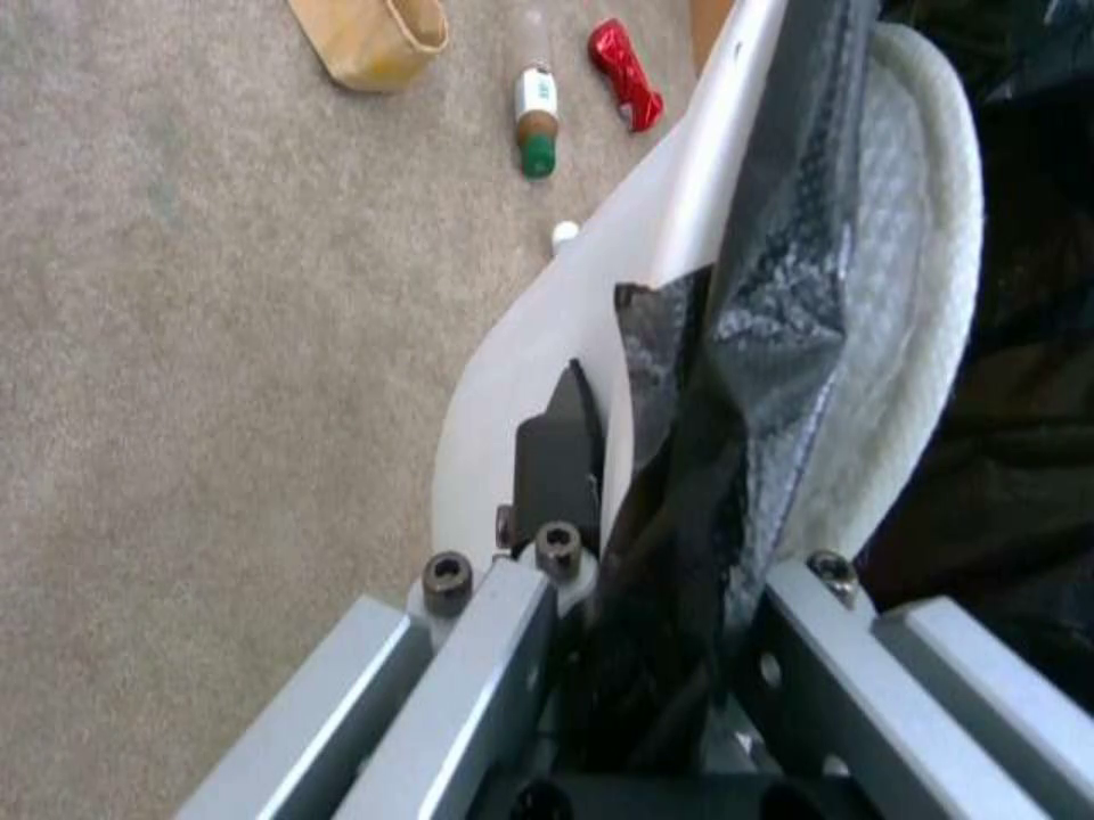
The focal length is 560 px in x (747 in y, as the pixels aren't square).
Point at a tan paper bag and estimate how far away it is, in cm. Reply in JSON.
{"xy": [372, 40], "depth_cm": 50.6}
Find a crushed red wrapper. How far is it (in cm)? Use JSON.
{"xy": [626, 73], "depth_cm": 78.8}
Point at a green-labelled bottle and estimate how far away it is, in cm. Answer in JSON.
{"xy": [536, 119], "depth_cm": 63.4}
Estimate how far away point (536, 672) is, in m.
0.085
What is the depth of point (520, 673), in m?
0.079
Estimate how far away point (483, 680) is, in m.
0.071
